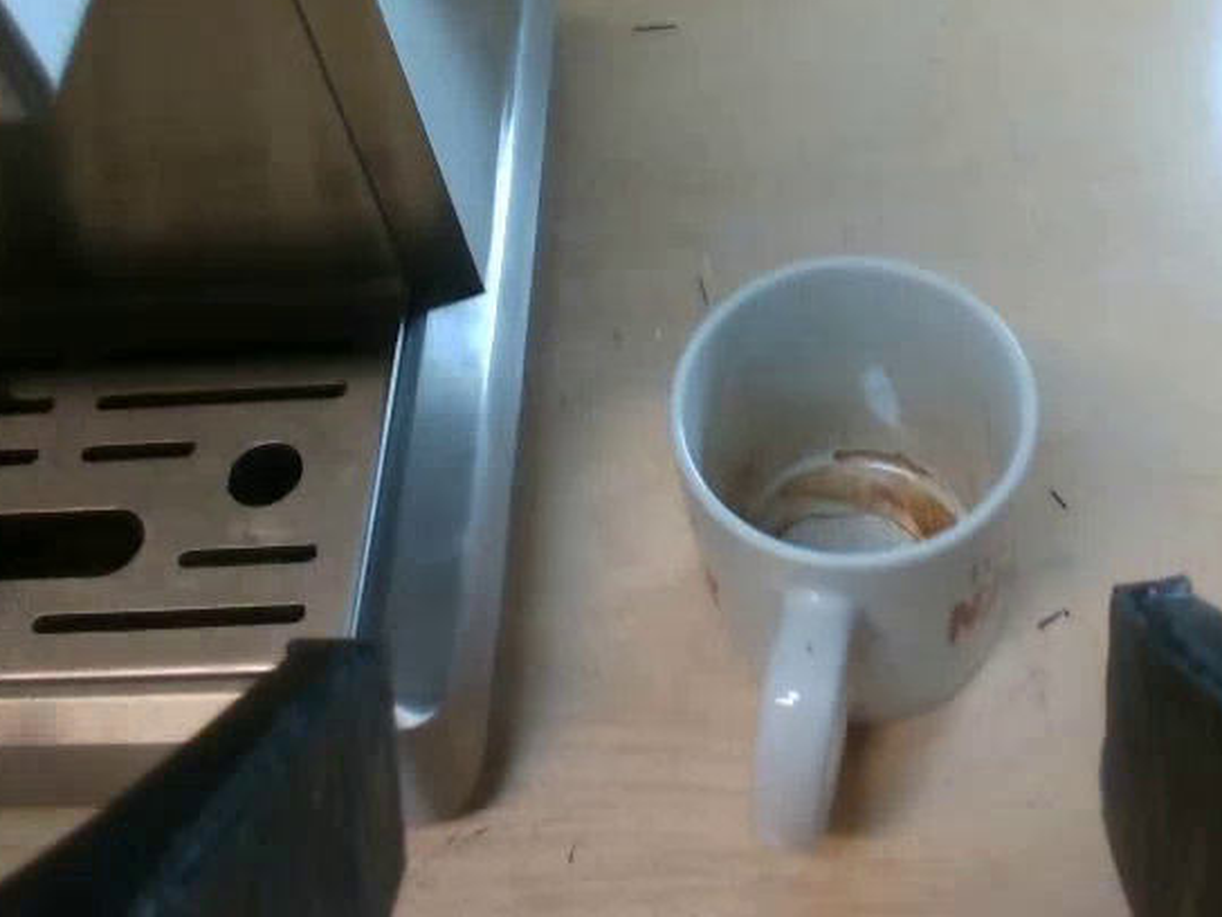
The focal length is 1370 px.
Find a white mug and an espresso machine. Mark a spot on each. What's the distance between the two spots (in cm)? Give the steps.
White mug: at (854, 401), depth ≈ 36.1 cm
Espresso machine: at (266, 50), depth ≈ 31.9 cm
Offset in the image plane ≈ 16.2 cm
Depth offset = 36.1 - 31.9 = 4.2 cm
Distance = √(offset in the image plane² + depth offset²) = √(16.2² + 4.2²) = 16.7 cm
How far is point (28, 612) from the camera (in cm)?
33.4
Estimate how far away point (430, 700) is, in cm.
32.3
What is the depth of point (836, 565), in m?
0.285
